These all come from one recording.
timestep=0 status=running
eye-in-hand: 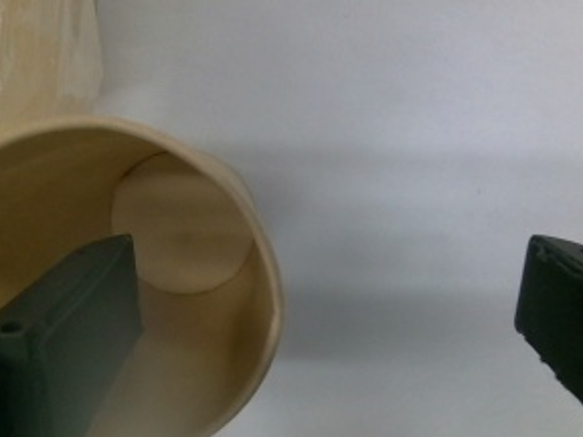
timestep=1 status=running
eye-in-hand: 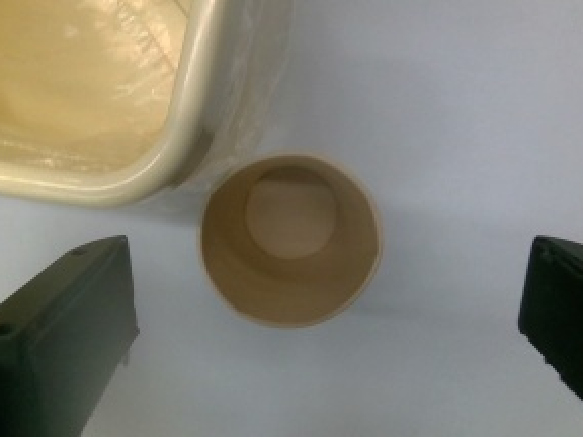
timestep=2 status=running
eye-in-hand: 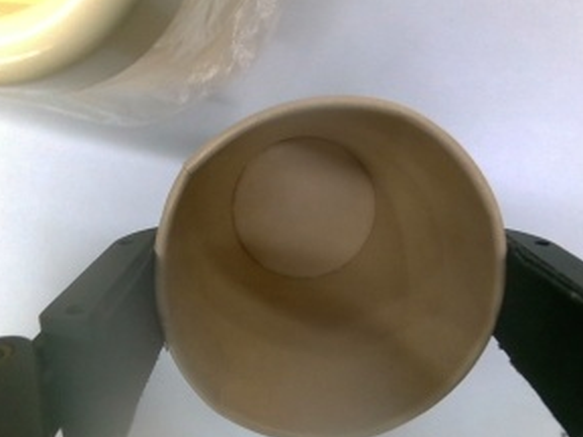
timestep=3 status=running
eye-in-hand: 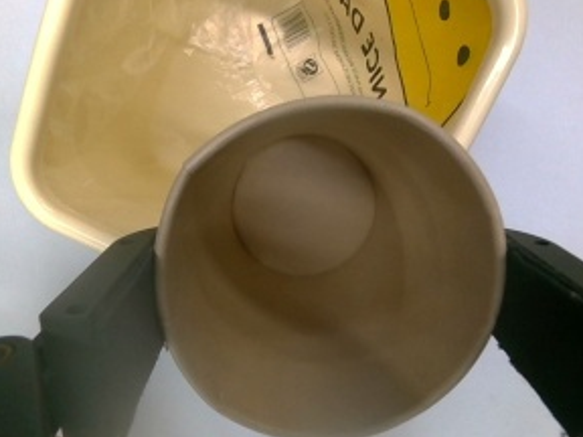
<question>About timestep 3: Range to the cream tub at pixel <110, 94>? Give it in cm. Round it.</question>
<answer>21 cm.</answer>
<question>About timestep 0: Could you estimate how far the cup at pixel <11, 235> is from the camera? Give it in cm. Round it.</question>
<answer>11 cm.</answer>
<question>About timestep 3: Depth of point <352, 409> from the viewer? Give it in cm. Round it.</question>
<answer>10 cm.</answer>
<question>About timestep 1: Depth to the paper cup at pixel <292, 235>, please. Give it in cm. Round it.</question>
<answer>25 cm.</answer>
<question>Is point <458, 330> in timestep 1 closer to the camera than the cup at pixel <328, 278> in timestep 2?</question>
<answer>No.</answer>
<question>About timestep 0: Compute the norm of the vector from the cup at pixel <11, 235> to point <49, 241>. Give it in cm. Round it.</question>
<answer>1 cm.</answer>
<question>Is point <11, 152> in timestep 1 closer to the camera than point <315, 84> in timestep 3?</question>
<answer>Yes.</answer>
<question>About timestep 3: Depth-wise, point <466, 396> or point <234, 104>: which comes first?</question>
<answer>Point <234, 104>.</answer>
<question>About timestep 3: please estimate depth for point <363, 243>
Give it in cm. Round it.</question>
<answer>17 cm.</answer>
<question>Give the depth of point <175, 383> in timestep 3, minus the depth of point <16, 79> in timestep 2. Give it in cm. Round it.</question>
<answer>28 cm.</answer>
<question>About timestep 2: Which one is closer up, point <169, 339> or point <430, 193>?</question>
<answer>Point <169, 339>.</answer>
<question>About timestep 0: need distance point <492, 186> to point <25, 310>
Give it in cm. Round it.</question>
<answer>15 cm.</answer>
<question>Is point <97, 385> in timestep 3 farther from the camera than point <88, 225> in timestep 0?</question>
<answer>No.</answer>
